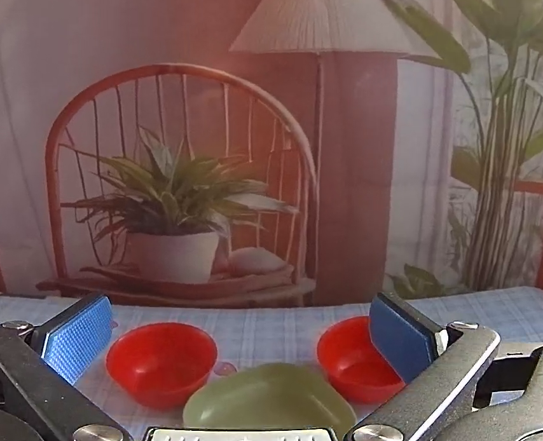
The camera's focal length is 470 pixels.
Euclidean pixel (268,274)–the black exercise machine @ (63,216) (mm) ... Not in view
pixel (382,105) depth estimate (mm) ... 641
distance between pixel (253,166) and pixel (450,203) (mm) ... 312
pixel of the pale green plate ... (268,398)
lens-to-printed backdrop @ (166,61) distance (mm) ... 607
